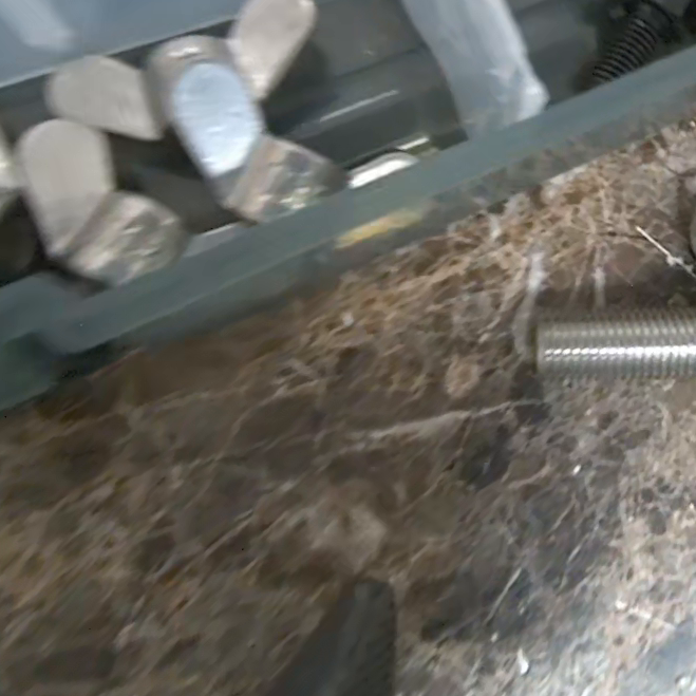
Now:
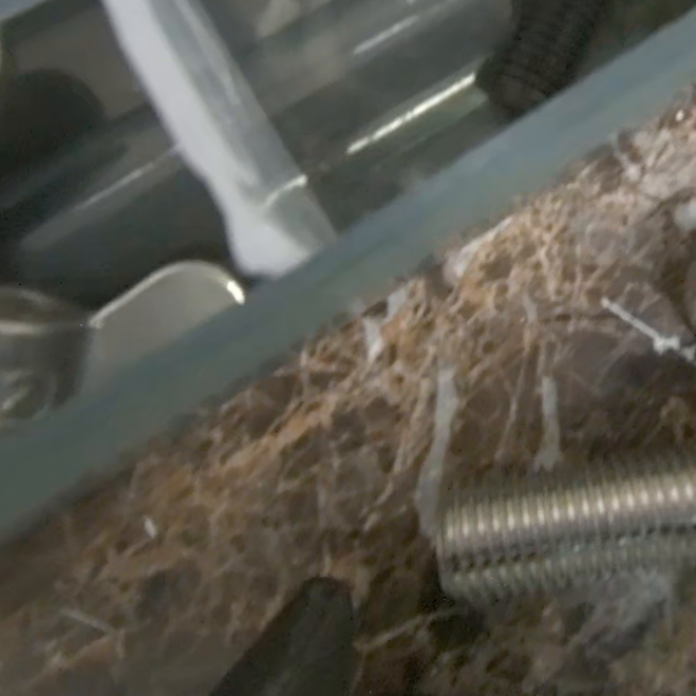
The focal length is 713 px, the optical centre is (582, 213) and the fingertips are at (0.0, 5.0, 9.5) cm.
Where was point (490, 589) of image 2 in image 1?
[566, 371]
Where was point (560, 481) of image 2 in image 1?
[613, 315]
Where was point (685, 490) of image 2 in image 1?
[690, 329]
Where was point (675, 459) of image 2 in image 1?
[683, 312]
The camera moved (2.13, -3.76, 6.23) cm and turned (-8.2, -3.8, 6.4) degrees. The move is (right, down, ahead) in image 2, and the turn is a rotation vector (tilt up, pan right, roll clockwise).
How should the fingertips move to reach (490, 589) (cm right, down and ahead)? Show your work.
Match in image 1: (566, 371)
Lens distortion: small
With the camera's turn undone = (566, 371) rotated by (8.2, 3.8, -6.4) degrees = (625, 265)
Parallax in y = 265 - 589 = -324 px
Pixels from centre = 265 - 213 = 52 px
Depth = (focal length * move down - pixels from centre * move ahead) / parallax = (713 * (-3.76) - 52 * 6.23) / (-324) = (-2680.88 - 323.96) / (-324) = -3004.84 / (-324) = 9.3 cm
Right of the camera: about -1.2 cm
Down from the camera: about 4.6 cm
Offset = (right, down, depth) - fingertips = (-1.2, 4.6, 9.3) - (0.0, 5.0, 9.5) = (-1.2, -0.4, -0.2) cm
Between the fingers? yes
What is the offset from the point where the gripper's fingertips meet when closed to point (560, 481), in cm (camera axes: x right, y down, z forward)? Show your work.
Match in image 1: (613, 315)
Lens distortion: small
With the camera's turn undone = (613, 315) rotated by (8.2, 3.8, -6.4) degrees = (666, 206)
Parallax in y = 206 - 481 = -275 px
Pixels from centre = 206 - 213 = -7 px
Depth = (focal length * move down - pixels from centre * move ahead) / parallax = (713 * (-3.76) - (-7) * 6.23) / (-275) = (-2680.88 - (-43.61)) / (-275) = -2637.27 / (-275) = 9.6 cm
Right of the camera: about -0.3 cm
Down from the camera: about 3.4 cm
Offset = (right, down, depth) - fingertips = (-0.3, 3.4, 9.6) - (0.0, 5.0, 9.5) = (-0.3, -1.6, 0.1) cm
Between the fingers? maybe
